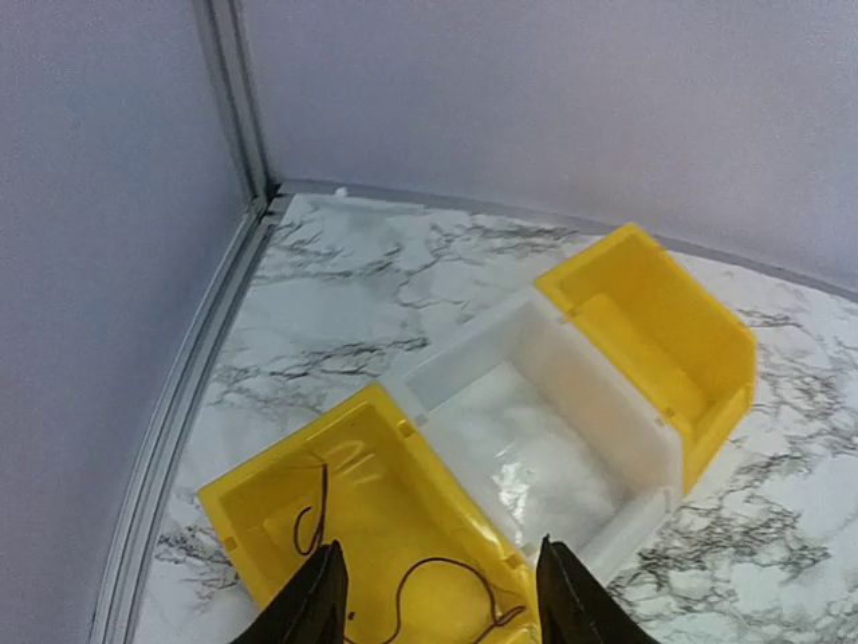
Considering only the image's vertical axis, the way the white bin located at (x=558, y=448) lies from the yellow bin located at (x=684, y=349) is down.
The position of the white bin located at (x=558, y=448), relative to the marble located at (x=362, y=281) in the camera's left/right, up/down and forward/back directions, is 0.153 m to the right, 0.129 m down and 0.075 m back.
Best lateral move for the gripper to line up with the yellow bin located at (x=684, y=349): right.
